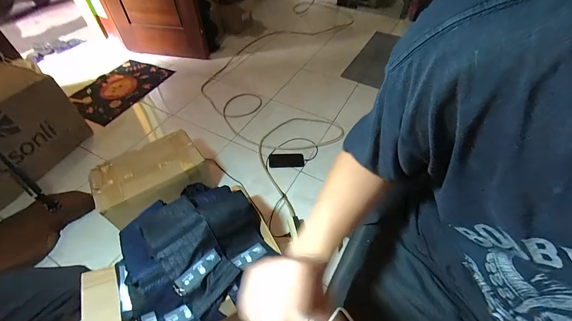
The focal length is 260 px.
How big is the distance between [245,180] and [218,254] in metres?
0.493

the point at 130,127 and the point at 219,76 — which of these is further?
the point at 219,76

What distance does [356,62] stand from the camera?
1.740 m

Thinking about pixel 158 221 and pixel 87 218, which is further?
pixel 87 218

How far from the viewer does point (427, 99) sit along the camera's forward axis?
20.0 centimetres

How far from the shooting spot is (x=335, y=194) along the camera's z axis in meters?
0.366

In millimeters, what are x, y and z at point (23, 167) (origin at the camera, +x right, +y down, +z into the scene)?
(-1110, 29, 1090)

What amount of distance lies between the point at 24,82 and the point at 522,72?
1.632 m

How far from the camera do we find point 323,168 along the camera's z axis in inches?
46.92

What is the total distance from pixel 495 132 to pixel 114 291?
2.663 ft

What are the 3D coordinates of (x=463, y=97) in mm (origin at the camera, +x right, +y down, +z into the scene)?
(126, -45, 182)

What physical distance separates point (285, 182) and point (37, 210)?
37.58 inches

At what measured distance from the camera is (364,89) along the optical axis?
165.9cm

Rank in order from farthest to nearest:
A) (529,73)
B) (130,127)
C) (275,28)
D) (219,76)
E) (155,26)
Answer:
1. (275,28)
2. (155,26)
3. (219,76)
4. (130,127)
5. (529,73)

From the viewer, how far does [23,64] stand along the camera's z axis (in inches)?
55.75

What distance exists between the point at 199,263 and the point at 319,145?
807mm

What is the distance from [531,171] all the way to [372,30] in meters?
2.423

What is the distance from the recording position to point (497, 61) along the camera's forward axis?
0.159 metres

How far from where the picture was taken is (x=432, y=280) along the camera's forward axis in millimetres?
364

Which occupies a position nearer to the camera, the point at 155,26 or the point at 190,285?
the point at 190,285

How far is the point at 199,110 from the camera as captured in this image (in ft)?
4.798

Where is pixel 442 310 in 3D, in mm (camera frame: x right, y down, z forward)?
(209, 200, 344)

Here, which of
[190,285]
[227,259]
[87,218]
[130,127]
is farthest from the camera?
[130,127]
